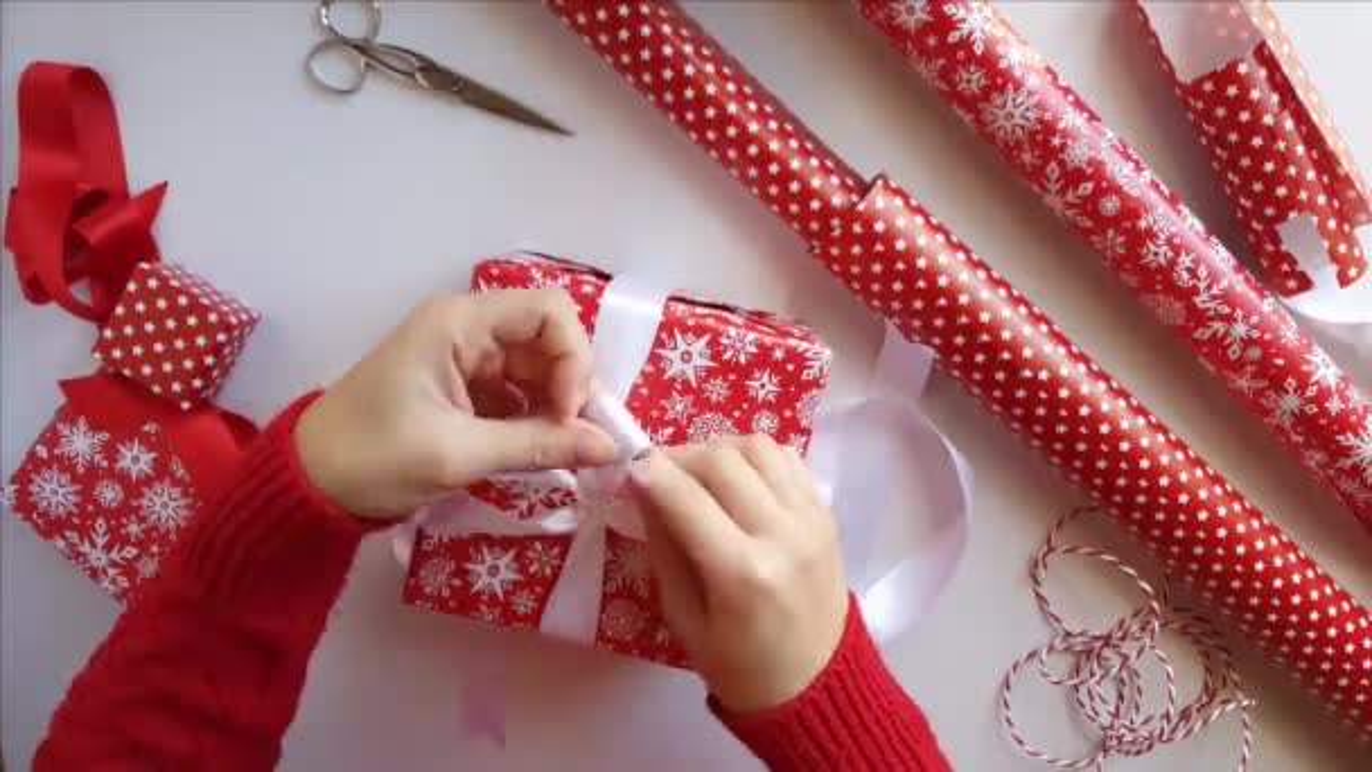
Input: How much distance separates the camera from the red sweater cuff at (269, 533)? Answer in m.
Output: The red sweater cuff at (269, 533) sits 0.853 m from the camera.
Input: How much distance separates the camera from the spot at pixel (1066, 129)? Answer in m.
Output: The spot at pixel (1066, 129) sits 0.930 m from the camera.
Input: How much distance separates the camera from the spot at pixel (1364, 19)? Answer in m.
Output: The spot at pixel (1364, 19) sits 0.988 m from the camera.
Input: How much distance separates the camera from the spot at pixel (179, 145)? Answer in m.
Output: The spot at pixel (179, 145) sits 1.004 m from the camera.
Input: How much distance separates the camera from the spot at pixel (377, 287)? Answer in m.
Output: The spot at pixel (377, 287) sits 0.997 m from the camera.
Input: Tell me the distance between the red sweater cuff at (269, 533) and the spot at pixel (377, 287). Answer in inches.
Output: The spot at pixel (377, 287) lies at a distance from the red sweater cuff at (269, 533) of about 7.5 in.
